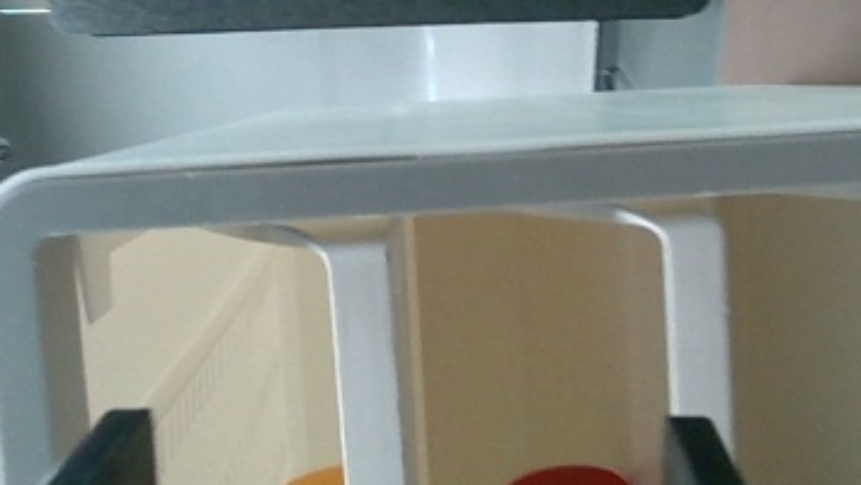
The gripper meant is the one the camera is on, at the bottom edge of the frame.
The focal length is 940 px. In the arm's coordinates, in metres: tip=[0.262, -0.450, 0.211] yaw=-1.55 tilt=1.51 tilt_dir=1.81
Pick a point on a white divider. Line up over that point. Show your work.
White divider: at (369, 447)
Going straight down, the gripper lands: right of the picture
Error right in the picture ≈ -0.018 m
Error up in the picture ≈ -0.009 m
Picture right, in the arm's axes = (cos(yaw), sin(yaw)) = (cos(-1.55), sin(-1.55)) = (0.021, -1.000)
Picture up, in the arm's axes = (-sin(yaw), cos(yaw)) = (1.000, 0.021)
Move = error right × picture right + error up × picture up = -0.018 × (0.021, -1.000) + (-0.009) × (1.000, 0.021) = (-0.009, 0.018) m
New position = tip + move = (0.262, -0.450) + (-0.009, 0.018) = (0.253, -0.432) m
Distance to move = √((-0.009)² + 0.018²) = 0.02012 m
Lined up already (within 0.02 m)? 0.02012 ≥ 0.02, so no
